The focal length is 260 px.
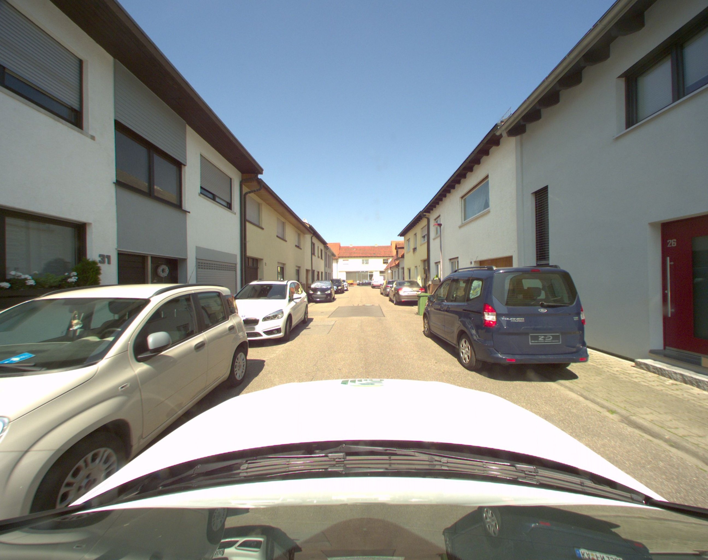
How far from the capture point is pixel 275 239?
15.4 metres

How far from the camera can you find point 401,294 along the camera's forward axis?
48.8 feet

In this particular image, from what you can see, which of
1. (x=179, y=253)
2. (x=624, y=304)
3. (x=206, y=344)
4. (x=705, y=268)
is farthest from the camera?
(x=179, y=253)

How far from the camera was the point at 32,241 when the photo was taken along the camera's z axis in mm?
4426

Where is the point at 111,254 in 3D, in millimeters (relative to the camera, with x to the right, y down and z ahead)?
(-4798, -453, 5124)

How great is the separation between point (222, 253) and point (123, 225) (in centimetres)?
396

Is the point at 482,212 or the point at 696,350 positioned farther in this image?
the point at 482,212

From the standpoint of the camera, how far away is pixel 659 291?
14.7ft

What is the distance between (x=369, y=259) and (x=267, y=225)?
151 ft

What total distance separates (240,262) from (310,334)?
17.0ft

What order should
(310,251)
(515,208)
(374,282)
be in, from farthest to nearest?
(374,282), (310,251), (515,208)

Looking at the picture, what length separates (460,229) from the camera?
12.6 m

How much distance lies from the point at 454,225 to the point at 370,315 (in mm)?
6615

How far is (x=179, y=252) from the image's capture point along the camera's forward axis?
705cm

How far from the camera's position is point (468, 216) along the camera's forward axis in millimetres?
12588

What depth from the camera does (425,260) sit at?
2123 centimetres

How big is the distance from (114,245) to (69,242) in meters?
0.64

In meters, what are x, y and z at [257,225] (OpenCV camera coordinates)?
(-4.81, -2.44, 12.51)

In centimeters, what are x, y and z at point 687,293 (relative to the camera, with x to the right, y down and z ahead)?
(512, 23, 412)

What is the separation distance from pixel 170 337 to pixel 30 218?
12.7 ft

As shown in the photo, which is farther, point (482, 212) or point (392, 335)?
point (482, 212)

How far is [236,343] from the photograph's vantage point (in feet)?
12.5

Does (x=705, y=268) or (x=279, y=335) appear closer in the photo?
(x=705, y=268)
